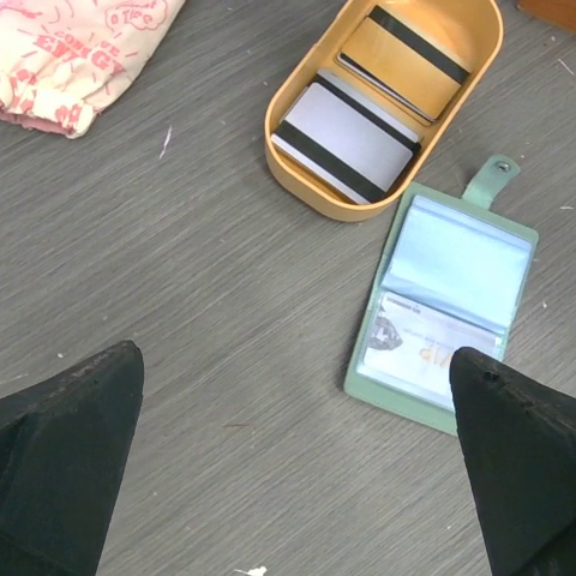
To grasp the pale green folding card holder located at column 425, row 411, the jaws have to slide right.
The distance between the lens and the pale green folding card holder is 34.4 cm.
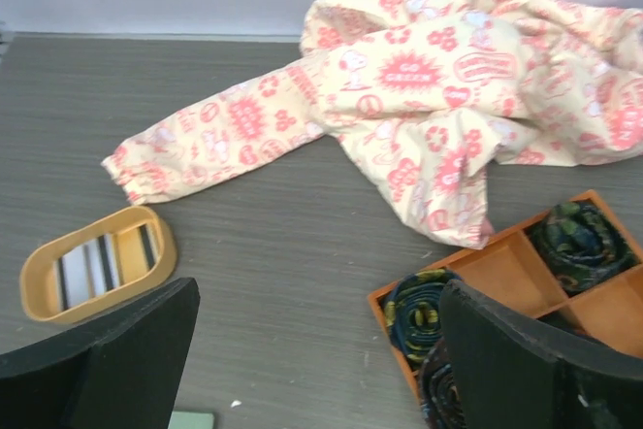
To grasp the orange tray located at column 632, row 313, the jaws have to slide right.
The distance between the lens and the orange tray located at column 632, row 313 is 41.7 cm.
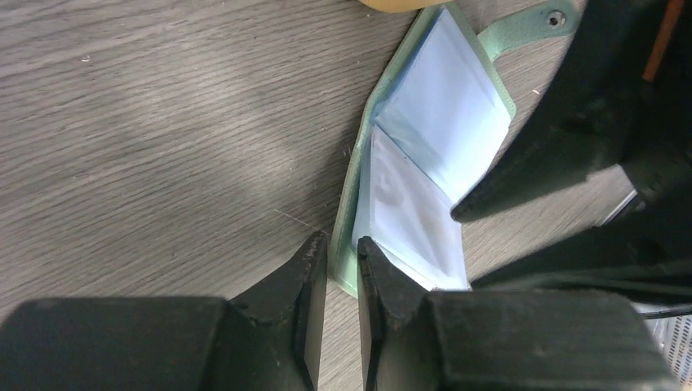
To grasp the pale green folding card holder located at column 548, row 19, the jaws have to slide right.
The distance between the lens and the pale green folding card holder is 18.3 cm.
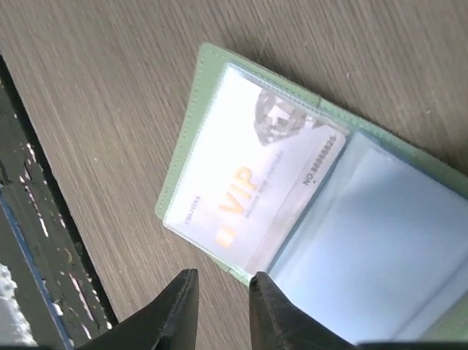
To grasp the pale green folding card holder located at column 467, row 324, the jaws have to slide right.
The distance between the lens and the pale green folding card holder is 17.0 cm.
